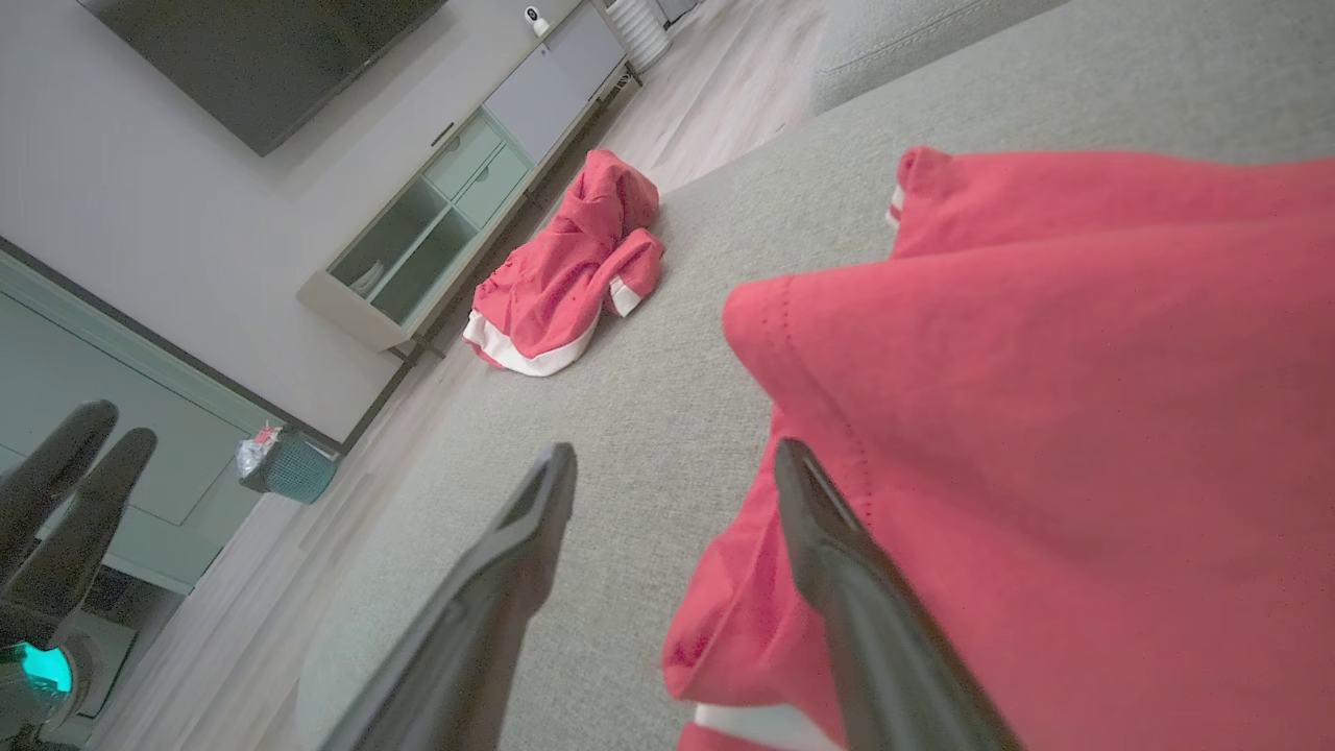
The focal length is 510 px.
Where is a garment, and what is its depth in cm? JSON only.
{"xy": [586, 267], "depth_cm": 31.6}
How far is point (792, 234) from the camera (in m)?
0.229
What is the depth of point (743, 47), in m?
1.994
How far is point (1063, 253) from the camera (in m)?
0.074
